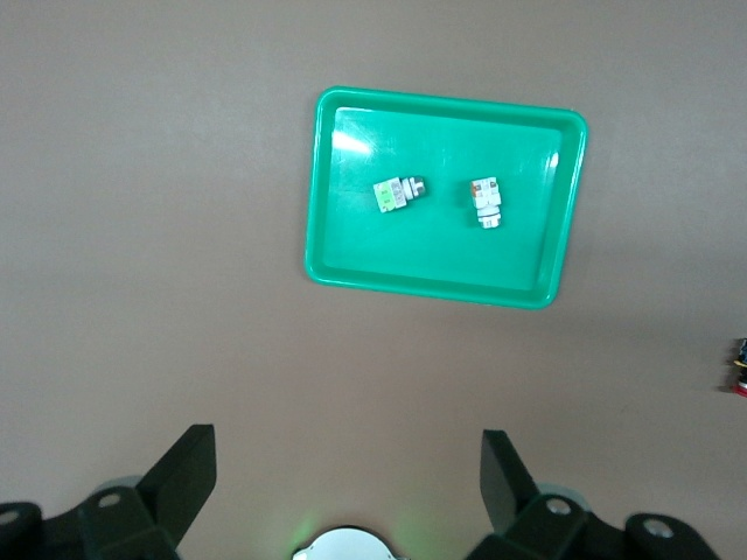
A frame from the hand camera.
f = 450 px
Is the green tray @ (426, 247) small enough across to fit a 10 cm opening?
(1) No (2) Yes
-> (1) No
